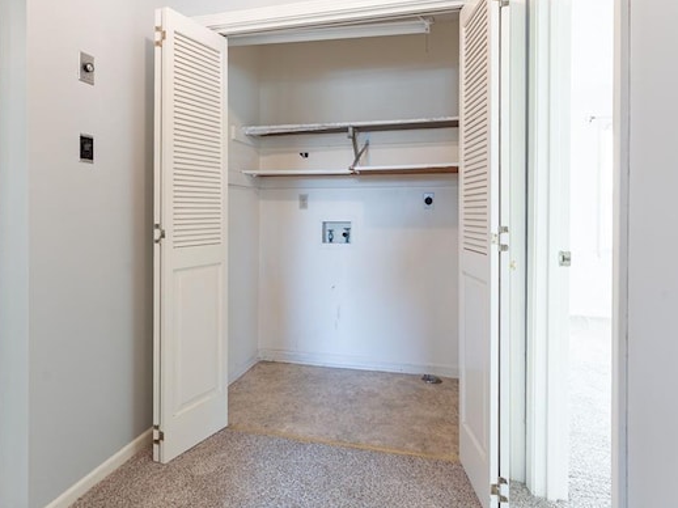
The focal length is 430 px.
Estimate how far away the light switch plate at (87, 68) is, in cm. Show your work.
Edges: (87, 53), (87, 84)
Real size ~ 13.1 cm
Apparent size = 84 - 53 = 31 px
Distance from the camera = focal length * real size / apparent size = 430 * 13.1 / 31 = 181.7 cm
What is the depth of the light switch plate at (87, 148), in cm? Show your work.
Edges: (86, 134), (86, 162)
Real size ~ 12.1 cm
Apparent size = 162 - 134 = 28 px
Distance from the camera = focal length * real size / apparent size = 430 * 12.1 / 28 = 185.8 cm
